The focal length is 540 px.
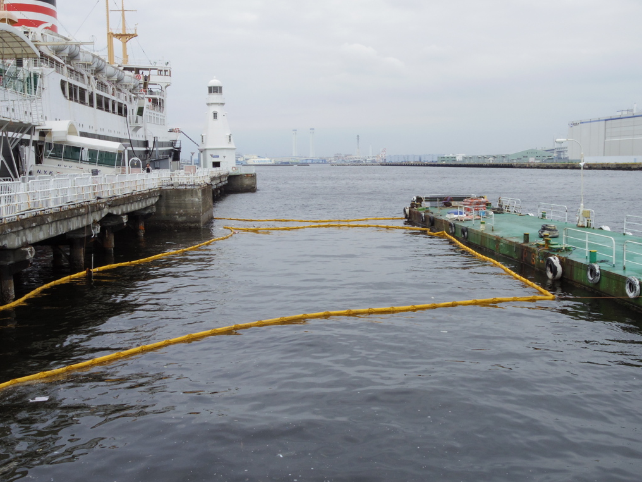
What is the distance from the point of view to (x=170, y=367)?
12687 millimetres

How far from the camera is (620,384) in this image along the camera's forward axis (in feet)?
38.4

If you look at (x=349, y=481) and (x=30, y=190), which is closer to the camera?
(x=349, y=481)

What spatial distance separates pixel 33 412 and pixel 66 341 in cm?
437

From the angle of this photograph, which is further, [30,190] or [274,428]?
[30,190]

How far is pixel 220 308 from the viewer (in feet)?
58.7

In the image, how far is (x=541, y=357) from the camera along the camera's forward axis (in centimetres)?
1331

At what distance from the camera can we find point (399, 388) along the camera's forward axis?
11423mm

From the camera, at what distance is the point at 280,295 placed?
1963 cm

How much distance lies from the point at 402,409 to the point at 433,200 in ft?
119

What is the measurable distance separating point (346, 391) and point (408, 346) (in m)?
3.26

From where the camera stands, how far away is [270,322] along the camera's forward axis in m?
16.1

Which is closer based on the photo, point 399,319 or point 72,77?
point 399,319

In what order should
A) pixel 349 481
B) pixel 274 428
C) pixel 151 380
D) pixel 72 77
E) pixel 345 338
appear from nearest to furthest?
pixel 349 481
pixel 274 428
pixel 151 380
pixel 345 338
pixel 72 77

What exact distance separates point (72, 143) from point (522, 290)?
26334 millimetres

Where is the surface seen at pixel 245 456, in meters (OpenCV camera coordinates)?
(-1.25, 3.56, 8.94)

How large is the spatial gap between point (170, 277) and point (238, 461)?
14975mm

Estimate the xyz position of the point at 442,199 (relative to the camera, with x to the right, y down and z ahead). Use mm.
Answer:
(10223, -3476, 45390)

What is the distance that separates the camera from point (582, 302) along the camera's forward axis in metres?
18.2

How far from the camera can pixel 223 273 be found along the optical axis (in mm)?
23460

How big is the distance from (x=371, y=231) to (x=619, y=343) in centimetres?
2403

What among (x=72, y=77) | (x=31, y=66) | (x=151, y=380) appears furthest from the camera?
(x=72, y=77)

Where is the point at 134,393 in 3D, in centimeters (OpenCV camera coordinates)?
(-390, 318, 1130)
